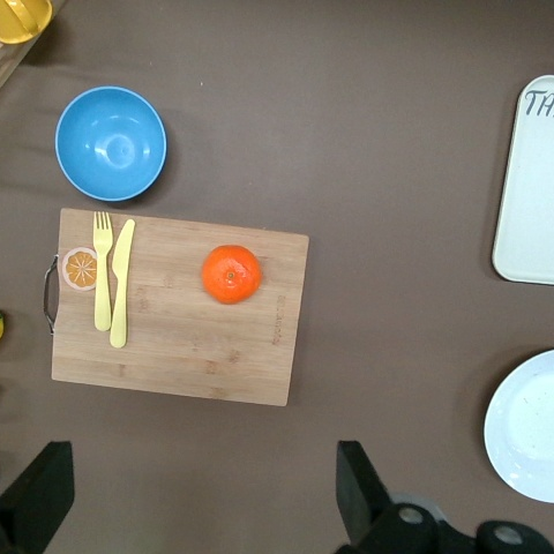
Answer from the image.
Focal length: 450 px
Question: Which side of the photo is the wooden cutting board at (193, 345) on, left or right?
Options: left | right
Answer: left

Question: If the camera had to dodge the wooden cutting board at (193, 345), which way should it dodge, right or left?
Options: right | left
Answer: right

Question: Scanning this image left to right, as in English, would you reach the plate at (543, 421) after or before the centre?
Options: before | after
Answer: after

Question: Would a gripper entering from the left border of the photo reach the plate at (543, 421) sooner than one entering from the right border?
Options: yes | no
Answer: no

